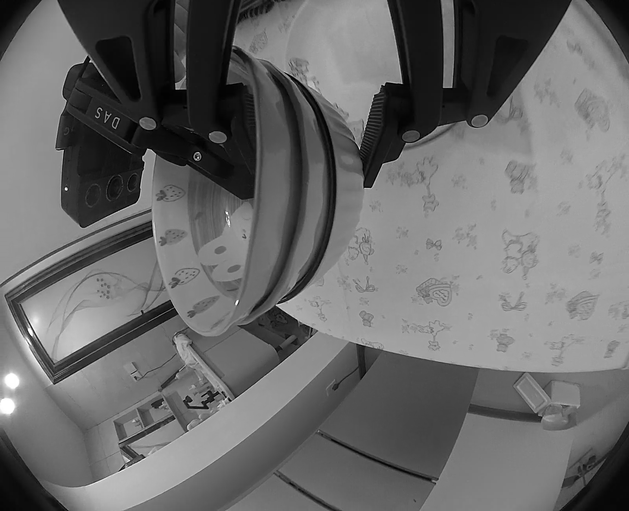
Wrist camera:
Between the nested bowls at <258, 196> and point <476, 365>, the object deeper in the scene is point <476, 365>.
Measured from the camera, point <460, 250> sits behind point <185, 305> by 102 mm.
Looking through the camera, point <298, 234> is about 77 mm away.
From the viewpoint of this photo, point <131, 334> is 1385 mm away.
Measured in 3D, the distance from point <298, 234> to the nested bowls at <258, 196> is 19 mm.
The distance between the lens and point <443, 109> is 63 mm.
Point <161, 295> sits 1641 mm from the camera.
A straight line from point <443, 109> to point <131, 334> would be 2122 mm long.
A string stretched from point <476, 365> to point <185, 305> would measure 346 mm.
